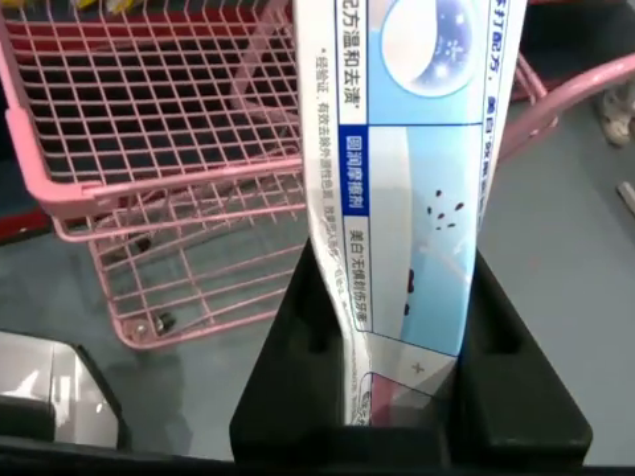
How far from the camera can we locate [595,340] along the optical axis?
4.079ft

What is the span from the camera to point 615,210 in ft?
4.743

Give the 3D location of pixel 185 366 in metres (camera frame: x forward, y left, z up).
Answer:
(0.975, 0.284, -0.283)

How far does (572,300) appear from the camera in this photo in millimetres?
1273

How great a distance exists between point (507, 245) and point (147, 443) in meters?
1.074

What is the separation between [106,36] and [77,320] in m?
0.589

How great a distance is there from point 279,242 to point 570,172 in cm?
108.4

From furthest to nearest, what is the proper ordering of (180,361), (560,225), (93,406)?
(560,225), (180,361), (93,406)

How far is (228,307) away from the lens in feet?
3.231

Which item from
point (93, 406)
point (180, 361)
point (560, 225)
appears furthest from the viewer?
point (560, 225)

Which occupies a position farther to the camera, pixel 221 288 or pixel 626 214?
pixel 626 214

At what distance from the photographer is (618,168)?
60.15 inches

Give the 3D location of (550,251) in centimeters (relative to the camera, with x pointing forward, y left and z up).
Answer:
(131.5, -74.3, -4.4)

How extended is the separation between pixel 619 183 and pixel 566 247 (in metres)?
0.418

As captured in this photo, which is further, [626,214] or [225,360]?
[626,214]

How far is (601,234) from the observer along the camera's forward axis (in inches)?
54.77

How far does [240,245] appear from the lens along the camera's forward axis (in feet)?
3.400

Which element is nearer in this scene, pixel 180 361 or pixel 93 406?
pixel 93 406

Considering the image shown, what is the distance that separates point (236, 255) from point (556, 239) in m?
1.005

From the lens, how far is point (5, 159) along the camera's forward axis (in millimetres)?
928

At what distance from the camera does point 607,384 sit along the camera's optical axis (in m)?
1.202

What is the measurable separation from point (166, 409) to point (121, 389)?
0.100m

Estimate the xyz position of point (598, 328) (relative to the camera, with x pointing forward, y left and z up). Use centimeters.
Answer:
(126.1, -86.6, -27.9)
